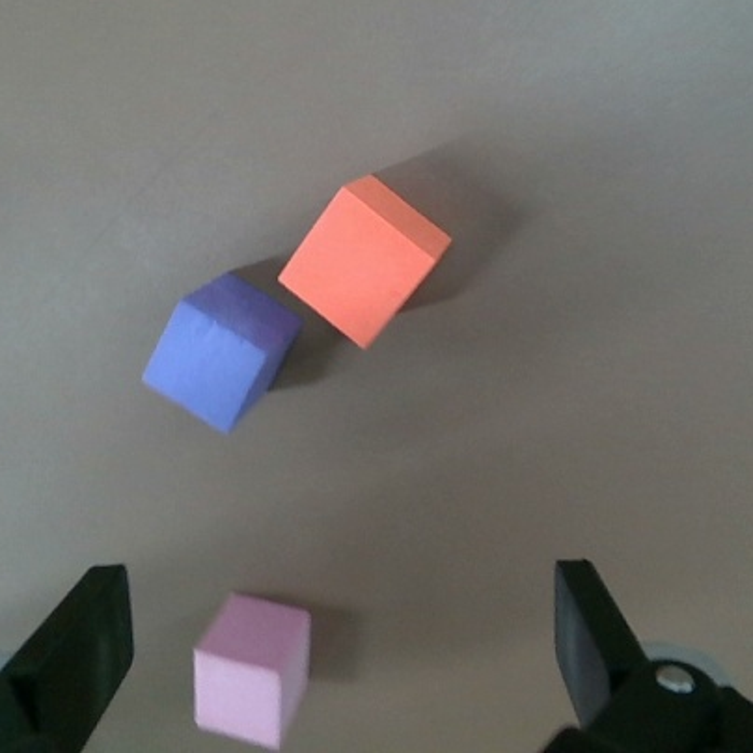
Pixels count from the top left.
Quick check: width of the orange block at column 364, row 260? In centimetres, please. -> 6.0 cm
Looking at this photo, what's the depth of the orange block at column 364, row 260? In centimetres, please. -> 36.7 cm
